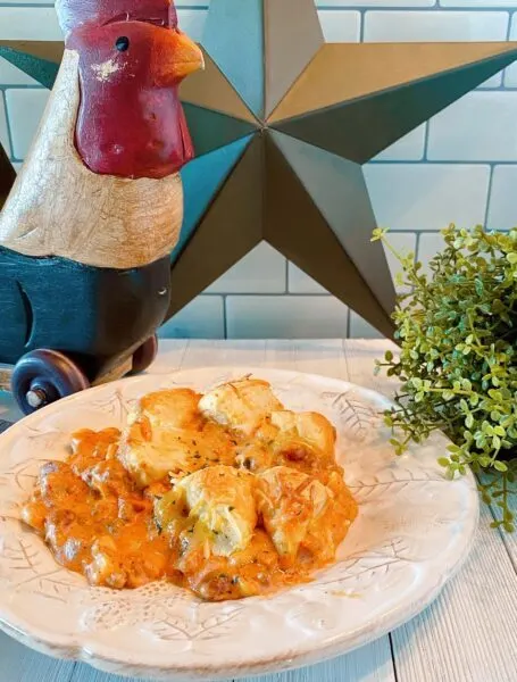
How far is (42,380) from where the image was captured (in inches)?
27.2

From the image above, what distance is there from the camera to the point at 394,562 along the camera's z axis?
456mm

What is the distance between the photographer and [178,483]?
50 cm

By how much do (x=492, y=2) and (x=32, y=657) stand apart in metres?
0.91

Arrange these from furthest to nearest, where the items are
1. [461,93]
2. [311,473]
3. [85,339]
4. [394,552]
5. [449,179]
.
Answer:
[449,179] > [461,93] > [85,339] > [311,473] > [394,552]

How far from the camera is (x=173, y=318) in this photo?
1.04 meters

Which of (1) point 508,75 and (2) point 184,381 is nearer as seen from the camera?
(2) point 184,381

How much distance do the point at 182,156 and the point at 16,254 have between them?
19 cm

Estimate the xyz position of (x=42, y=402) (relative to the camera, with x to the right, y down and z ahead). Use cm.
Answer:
(-22, 6, 70)

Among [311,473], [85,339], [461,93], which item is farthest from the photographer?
[461,93]

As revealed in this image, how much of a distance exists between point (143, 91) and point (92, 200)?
104 millimetres

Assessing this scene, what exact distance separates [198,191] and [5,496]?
1.51 feet

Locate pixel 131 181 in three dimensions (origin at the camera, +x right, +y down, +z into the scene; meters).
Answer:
(-0.11, -0.14, 0.62)

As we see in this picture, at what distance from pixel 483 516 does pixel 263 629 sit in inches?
11.7

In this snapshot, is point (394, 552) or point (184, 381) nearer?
point (394, 552)

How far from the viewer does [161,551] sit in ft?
1.59

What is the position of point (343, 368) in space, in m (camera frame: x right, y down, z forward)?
(0.11, 0.04, 0.90)

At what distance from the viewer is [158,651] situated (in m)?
0.38

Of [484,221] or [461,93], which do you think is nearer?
[461,93]

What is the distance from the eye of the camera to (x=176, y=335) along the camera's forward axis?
105 cm

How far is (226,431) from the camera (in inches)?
22.9

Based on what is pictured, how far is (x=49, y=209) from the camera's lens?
64 cm

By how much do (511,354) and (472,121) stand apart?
1.63 feet
